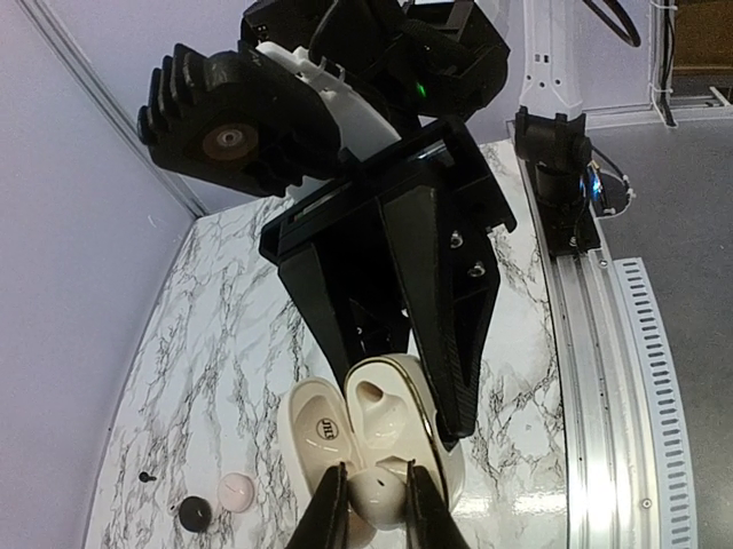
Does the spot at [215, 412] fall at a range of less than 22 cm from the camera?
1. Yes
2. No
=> 2. No
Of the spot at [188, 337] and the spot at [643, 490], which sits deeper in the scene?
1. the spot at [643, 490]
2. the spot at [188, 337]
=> 2. the spot at [188, 337]
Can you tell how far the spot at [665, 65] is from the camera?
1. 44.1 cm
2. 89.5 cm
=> 1. 44.1 cm
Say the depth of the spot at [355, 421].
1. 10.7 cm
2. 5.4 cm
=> 1. 10.7 cm
